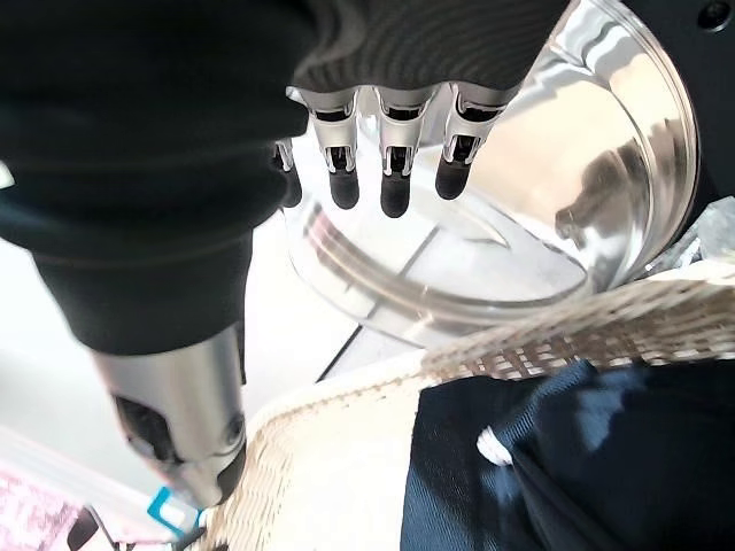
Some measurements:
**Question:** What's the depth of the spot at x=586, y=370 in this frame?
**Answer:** approximately 5.7 inches

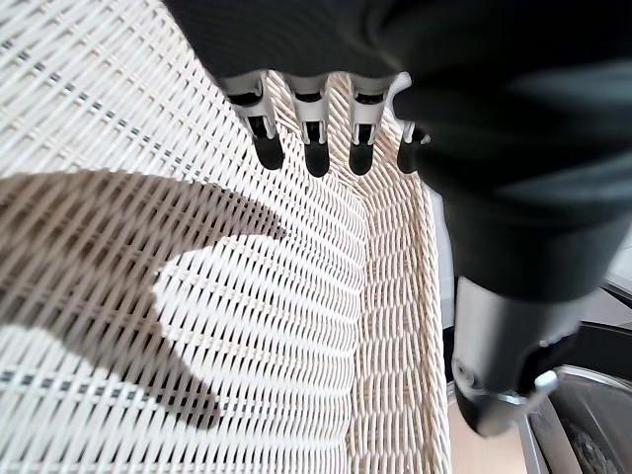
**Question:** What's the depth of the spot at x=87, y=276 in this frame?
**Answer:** approximately 4.6 inches

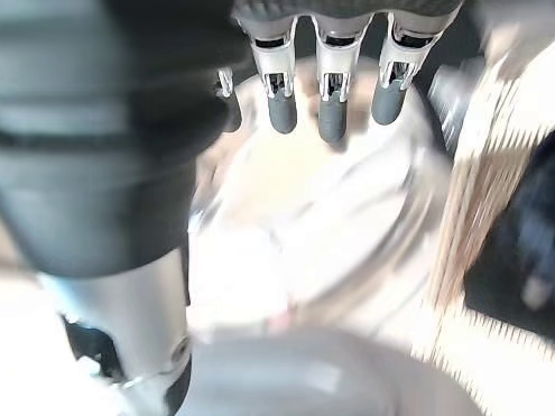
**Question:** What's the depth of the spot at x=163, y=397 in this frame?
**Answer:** approximately 3.4 inches

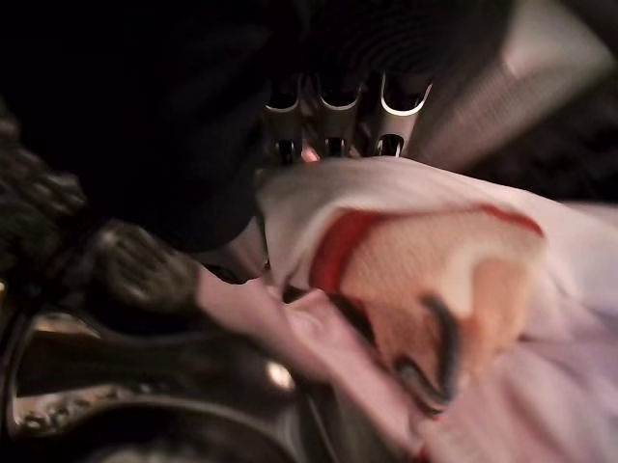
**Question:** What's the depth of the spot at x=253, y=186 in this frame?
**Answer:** approximately 3.1 inches

